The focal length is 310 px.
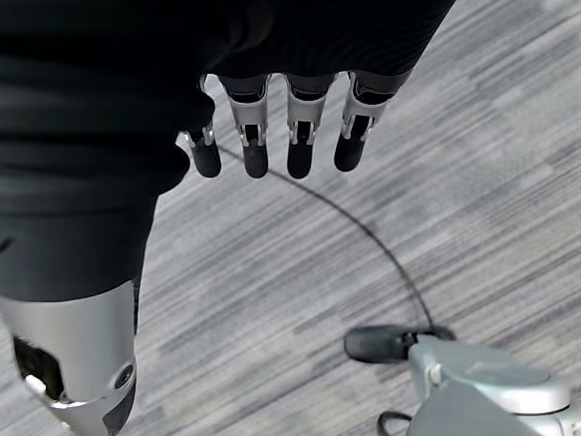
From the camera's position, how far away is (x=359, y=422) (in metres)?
0.551

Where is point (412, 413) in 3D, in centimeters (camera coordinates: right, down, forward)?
(20.8, 33.5, 53.5)

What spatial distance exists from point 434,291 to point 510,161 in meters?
0.260

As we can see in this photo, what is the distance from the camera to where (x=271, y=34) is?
2.93 inches

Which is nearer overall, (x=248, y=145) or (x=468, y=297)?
(x=248, y=145)

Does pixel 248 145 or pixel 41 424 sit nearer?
pixel 248 145

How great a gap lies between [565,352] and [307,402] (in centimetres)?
44.1

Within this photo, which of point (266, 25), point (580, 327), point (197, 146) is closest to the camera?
point (266, 25)

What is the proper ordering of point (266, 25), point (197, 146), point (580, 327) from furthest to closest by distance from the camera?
point (580, 327)
point (197, 146)
point (266, 25)

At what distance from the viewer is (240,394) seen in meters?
0.589

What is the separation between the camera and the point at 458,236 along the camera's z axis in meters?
0.550

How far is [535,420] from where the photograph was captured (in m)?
0.255

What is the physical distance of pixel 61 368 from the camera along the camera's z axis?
0.065m

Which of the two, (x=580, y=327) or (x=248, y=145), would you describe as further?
(x=580, y=327)

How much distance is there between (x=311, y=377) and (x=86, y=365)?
0.572 meters

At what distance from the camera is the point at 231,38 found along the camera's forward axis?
6.1 centimetres

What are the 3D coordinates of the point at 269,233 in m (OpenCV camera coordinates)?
(-0.040, 0.031, 0.602)

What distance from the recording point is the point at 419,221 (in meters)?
0.561

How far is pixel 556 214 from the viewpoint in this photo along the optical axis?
536 millimetres

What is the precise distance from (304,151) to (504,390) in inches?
10.96

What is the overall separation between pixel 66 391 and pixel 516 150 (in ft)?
2.203

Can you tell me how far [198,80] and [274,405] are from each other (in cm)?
63.8

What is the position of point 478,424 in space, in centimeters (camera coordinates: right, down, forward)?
(13.6, 15.0, 22.6)
